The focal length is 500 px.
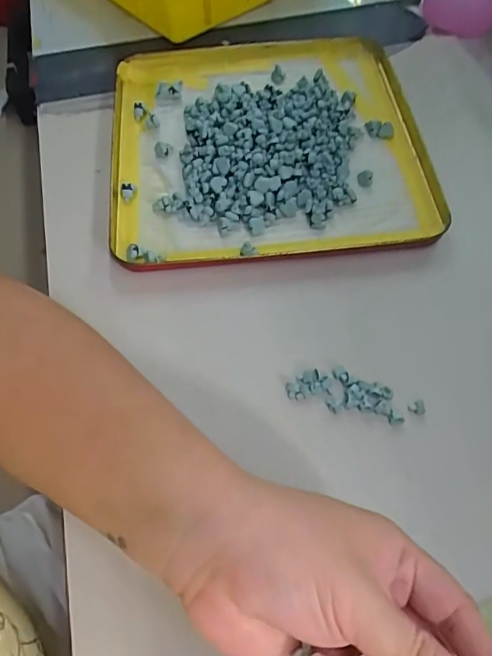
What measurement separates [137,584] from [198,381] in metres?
0.118

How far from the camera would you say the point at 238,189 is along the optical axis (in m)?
0.367

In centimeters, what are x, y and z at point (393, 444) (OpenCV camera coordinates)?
(8.4, 6.6, 28.5)

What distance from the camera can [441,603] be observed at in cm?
19.3

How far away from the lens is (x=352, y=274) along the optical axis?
1.116ft

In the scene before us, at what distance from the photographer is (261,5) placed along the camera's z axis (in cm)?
52.4

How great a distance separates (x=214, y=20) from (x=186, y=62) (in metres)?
0.061

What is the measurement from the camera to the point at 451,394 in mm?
299

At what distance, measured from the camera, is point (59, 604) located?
384 mm

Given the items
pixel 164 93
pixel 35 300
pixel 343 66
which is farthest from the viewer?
pixel 343 66

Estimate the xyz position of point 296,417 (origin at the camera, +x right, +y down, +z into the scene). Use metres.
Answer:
(0.030, 0.053, 0.295)

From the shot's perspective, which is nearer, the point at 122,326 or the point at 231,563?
the point at 231,563

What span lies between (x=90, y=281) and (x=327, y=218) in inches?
6.90

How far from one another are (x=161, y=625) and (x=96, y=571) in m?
0.040

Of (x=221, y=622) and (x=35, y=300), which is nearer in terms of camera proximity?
(x=221, y=622)

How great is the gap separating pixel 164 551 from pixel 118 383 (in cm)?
8.1

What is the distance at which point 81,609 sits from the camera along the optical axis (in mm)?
240

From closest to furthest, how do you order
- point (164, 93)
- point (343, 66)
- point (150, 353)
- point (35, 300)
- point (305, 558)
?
point (305, 558) → point (35, 300) → point (150, 353) → point (164, 93) → point (343, 66)

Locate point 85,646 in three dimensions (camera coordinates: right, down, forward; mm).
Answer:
(-75, 150, 235)

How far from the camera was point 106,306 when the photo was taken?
343mm

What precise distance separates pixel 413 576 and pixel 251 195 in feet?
0.859

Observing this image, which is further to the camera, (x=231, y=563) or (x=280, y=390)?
(x=280, y=390)

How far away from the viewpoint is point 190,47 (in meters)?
0.478
